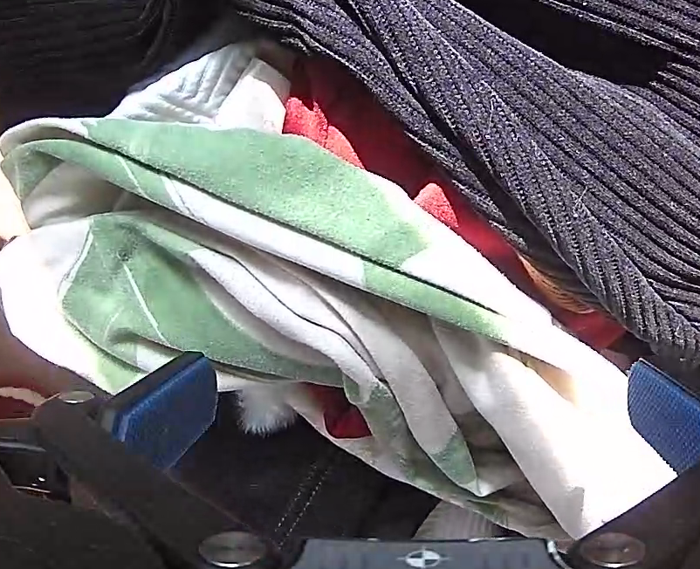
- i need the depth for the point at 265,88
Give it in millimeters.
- Roughly 214 millimeters
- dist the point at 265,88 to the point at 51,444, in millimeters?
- Roughly 157 millimeters
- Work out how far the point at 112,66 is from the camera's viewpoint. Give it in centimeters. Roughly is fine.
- Roughly 23 centimeters
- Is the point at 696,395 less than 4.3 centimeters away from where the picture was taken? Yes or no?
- No
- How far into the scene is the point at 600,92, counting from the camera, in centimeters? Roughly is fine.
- Roughly 19 centimeters
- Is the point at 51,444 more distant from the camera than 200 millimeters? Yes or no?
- No
